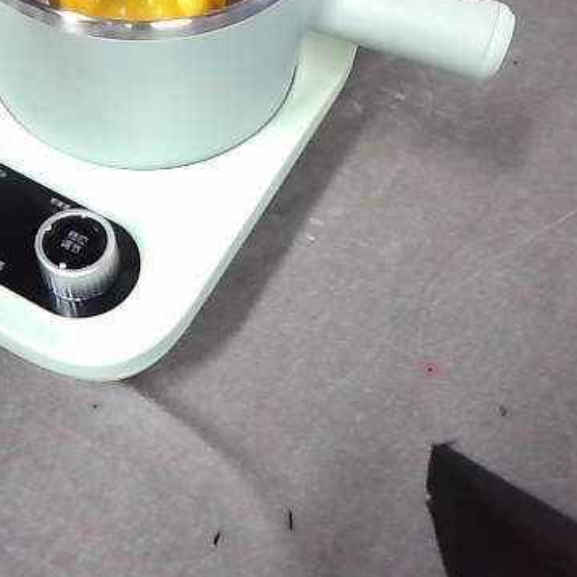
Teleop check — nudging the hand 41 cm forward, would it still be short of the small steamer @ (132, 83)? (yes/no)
No

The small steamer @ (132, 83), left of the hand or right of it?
left

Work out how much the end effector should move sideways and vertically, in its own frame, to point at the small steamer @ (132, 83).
2.4 cm to the left / 4.7 cm up

